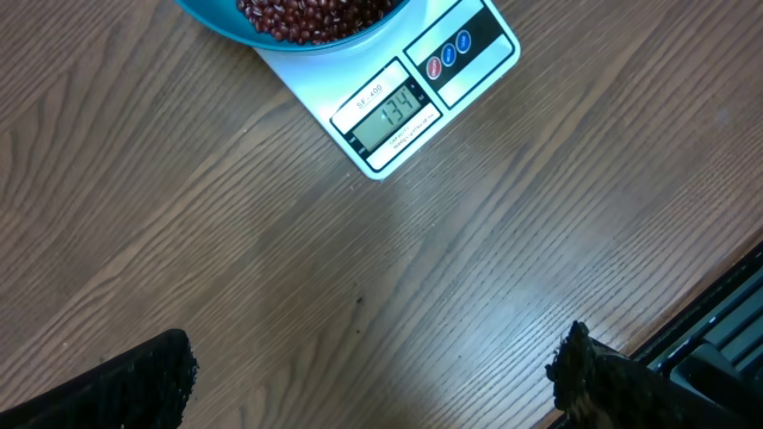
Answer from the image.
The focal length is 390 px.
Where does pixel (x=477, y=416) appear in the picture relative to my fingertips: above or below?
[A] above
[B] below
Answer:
[B] below
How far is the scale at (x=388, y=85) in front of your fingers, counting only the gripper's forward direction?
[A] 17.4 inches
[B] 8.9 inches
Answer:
[B] 8.9 inches
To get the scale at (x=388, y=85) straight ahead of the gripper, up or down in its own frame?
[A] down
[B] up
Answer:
[B] up
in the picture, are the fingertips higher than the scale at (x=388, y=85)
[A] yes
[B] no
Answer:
[B] no
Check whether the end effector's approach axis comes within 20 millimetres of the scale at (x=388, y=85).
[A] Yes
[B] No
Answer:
[B] No
